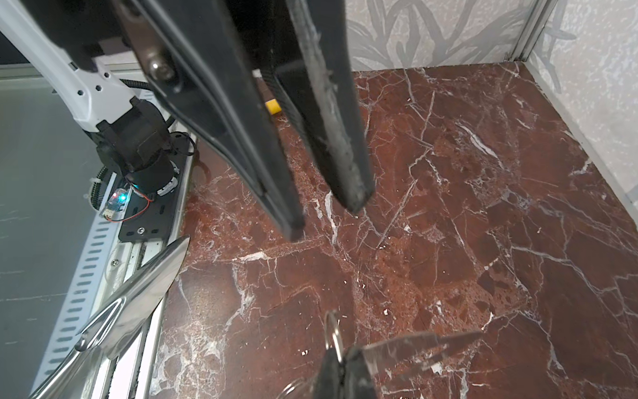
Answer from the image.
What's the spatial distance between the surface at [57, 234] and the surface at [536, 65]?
Taking depth into account, the surface at [57, 234] and the surface at [536, 65] are 97.1 cm apart.
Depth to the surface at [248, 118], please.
Seen from the camera, the surface at [248, 118] lies at a depth of 7.0 cm.
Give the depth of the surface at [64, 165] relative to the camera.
The surface at [64, 165] lies at roughly 57.7 cm from the camera.
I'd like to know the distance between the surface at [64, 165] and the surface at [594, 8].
The segment joining the surface at [64, 165] and the surface at [594, 8] has a length of 98.5 cm.
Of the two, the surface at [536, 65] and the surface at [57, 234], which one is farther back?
Comparing the surface at [57, 234] and the surface at [536, 65], the more distant object is the surface at [536, 65].
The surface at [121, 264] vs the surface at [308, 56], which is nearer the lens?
Depth-wise, of the surface at [121, 264] and the surface at [308, 56], the nearer is the surface at [308, 56].
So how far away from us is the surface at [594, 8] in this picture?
The depth at the surface at [594, 8] is 53.9 cm.
